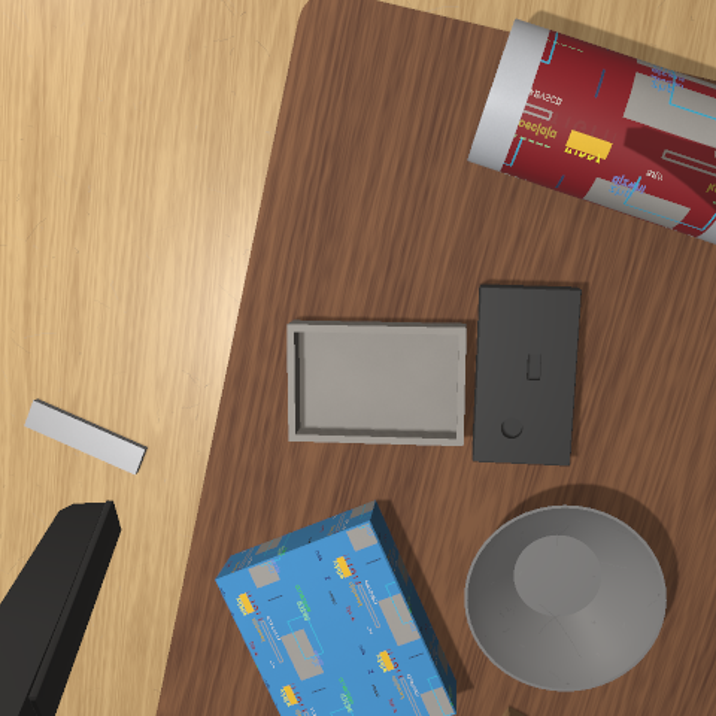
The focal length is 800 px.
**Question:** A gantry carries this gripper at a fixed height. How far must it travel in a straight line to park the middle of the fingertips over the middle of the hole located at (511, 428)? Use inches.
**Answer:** 3.0 inches

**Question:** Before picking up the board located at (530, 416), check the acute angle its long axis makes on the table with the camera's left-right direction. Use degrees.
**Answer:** 89 degrees

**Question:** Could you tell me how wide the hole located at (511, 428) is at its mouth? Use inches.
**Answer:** 0.4 inches

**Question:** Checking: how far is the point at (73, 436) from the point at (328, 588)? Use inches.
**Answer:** 6.1 inches

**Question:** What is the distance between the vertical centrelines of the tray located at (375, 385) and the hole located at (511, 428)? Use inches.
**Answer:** 2.7 inches

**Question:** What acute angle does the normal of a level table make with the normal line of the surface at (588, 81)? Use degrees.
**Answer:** 21 degrees

